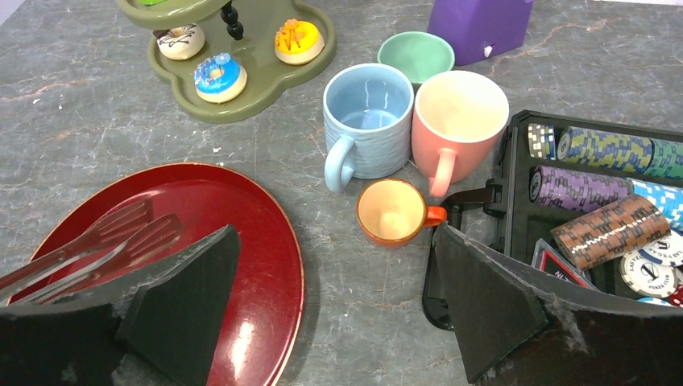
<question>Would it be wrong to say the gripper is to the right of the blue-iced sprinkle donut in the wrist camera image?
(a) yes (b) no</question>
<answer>b</answer>
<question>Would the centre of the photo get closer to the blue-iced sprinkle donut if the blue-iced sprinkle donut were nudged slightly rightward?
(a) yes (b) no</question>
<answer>a</answer>
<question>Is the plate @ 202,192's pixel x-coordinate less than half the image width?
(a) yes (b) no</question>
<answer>a</answer>
